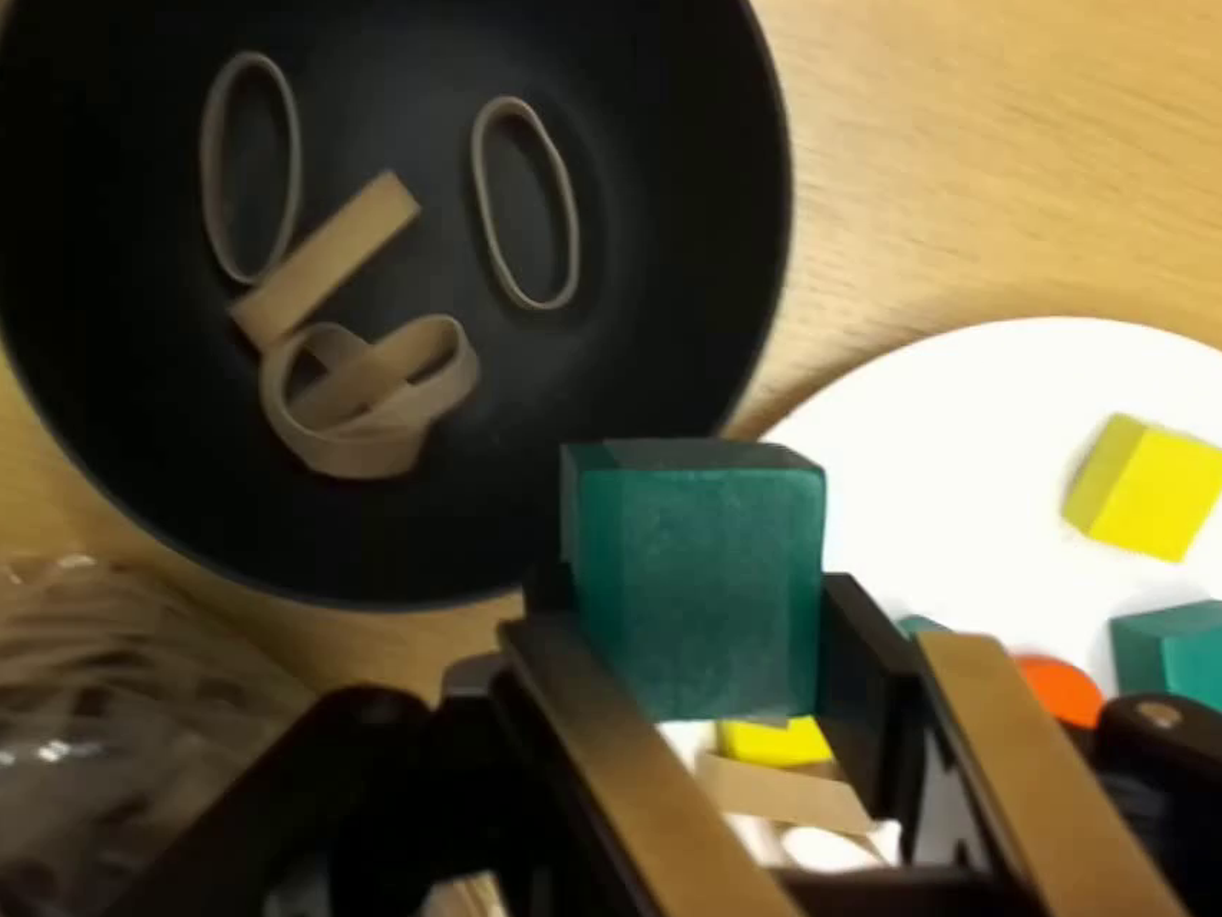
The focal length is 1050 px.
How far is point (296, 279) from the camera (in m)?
0.267
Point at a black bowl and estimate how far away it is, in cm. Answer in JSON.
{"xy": [623, 46], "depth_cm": 25.2}
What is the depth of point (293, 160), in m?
0.271
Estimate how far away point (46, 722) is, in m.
0.189
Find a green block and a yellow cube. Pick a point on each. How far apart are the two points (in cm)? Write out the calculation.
Green block: pixel (693, 513), depth ~ 15.1 cm
Yellow cube: pixel (1152, 477), depth ~ 27.2 cm
Gap in the image plane ~ 14.1 cm
Depth gap = 27.2 - 15.1 = 12.1 cm
Total distance = sqrt(gap in the image plane**2 + depth gap**2) = sqrt(14.1**2 + 12.1**2) = 18.6 cm
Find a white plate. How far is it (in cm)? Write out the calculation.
Location: (948, 434)
Edge pixels: (1075, 663), (1193, 341)
Span in pixels = sqrt((1193 - 1075)**2 + (663 - 341)**2) = 343 px
True span ~ 9.2 cm
Depth = focal length * true span / span in pixels = 1050 * 9.2 / 343 = 28.2 cm
